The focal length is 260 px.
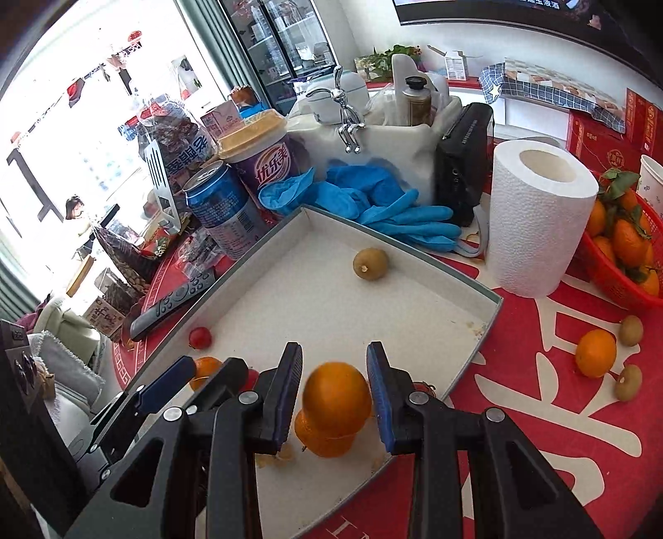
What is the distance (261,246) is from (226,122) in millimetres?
168

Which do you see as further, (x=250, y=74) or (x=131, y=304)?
(x=250, y=74)

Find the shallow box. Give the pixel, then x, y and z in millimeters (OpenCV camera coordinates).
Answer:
(477,332), at (101, 34, 159)

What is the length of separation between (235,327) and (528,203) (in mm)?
253

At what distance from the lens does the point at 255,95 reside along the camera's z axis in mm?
1532

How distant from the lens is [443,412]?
0.225 ft

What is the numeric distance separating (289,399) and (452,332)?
12.9 cm

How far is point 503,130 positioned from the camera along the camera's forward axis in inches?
40.37

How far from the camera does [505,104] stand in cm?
89.3

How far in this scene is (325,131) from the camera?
0.23 meters

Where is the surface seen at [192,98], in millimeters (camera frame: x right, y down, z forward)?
(-1672, -2178, 2077)

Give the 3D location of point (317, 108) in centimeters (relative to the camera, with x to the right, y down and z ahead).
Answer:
(-1.6, -16.6, 20.1)

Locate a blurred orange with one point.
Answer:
[337, 394]

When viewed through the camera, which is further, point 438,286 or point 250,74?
point 250,74

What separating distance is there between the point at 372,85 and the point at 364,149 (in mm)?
1679

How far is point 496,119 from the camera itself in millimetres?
1004

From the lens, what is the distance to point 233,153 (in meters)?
0.22

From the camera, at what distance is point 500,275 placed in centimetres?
17.1

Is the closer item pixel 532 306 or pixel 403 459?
pixel 403 459
